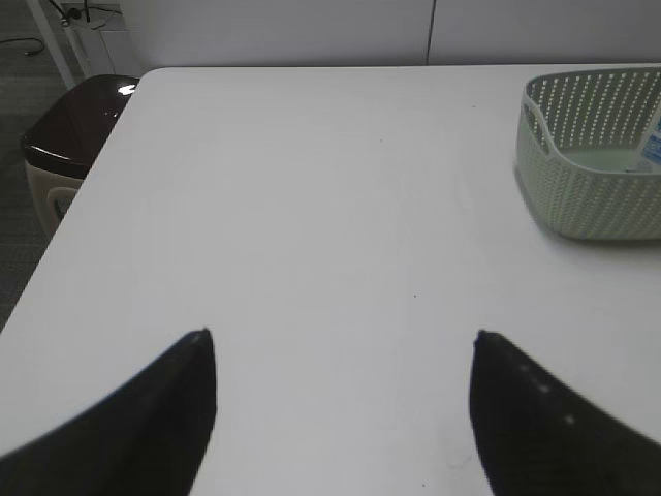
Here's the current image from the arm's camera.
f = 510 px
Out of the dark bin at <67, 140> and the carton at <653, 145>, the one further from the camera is the dark bin.
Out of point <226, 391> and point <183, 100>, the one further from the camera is point <183, 100>.
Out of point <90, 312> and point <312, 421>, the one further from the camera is point <90, 312>.
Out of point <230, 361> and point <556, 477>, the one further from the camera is point <230, 361>.
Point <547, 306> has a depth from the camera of 0.424 m.
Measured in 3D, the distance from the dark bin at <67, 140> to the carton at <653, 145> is 0.858 m.
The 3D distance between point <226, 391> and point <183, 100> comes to 0.397 m.
